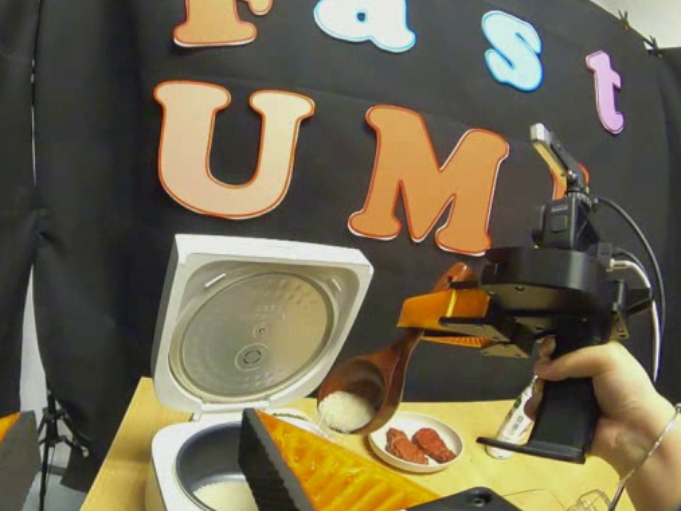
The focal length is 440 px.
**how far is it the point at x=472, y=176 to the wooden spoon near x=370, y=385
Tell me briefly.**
Roughly 74.5 centimetres in a straight line.

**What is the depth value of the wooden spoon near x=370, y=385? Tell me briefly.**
38.6 centimetres from the camera.

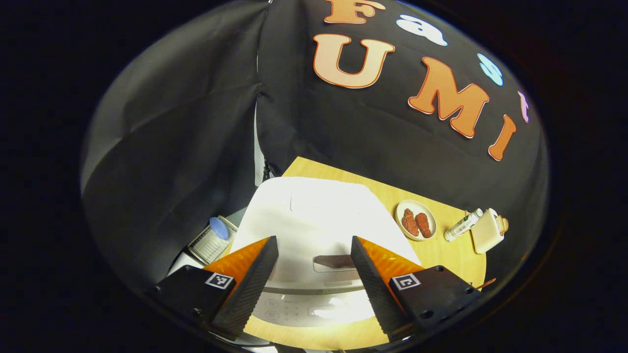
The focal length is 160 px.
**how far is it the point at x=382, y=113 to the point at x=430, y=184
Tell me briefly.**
Roughly 48.8 centimetres in a straight line.

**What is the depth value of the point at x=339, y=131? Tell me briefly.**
69.3 centimetres from the camera.

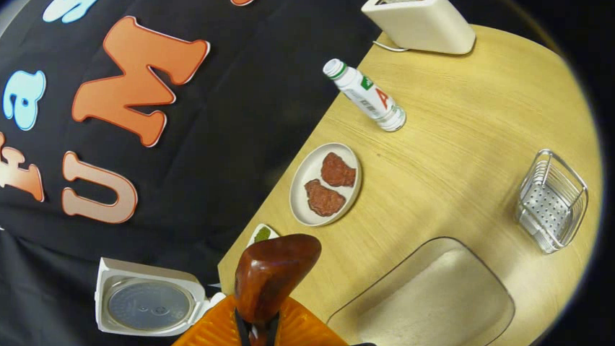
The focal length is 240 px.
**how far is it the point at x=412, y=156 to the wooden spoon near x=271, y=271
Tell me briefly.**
Roughly 41.0 centimetres in a straight line.

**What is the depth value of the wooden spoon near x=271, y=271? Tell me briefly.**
7.7 centimetres from the camera.

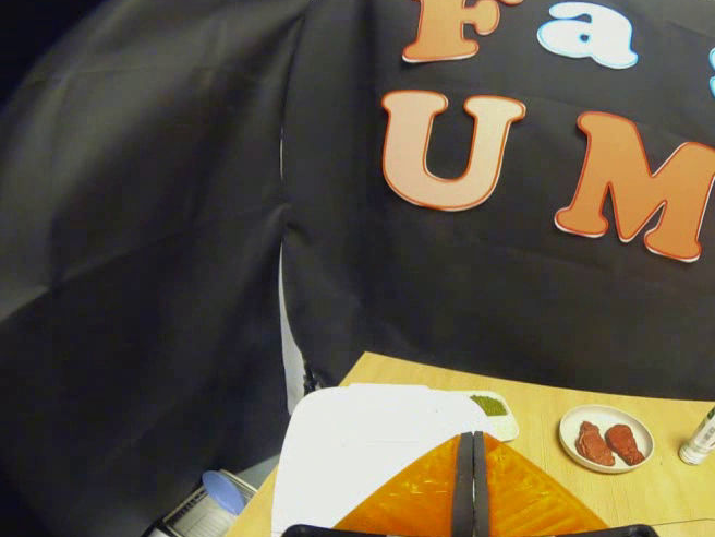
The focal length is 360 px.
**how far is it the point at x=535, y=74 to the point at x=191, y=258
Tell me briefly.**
Roughly 87.5 centimetres in a straight line.

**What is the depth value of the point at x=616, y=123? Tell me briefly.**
53.1 centimetres from the camera.

